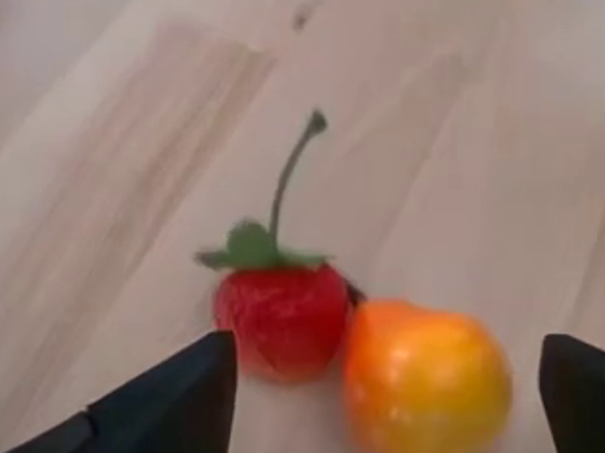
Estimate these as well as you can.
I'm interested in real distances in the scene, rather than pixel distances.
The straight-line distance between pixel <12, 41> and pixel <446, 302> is 13.3 centimetres.
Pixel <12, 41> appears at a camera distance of 17.3 centimetres.
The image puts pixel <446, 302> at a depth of 14.2 centimetres.
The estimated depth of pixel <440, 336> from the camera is 11.0 centimetres.
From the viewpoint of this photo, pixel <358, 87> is 17.0 centimetres away.
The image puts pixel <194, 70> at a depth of 17.1 centimetres.
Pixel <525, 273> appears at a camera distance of 14.6 centimetres.
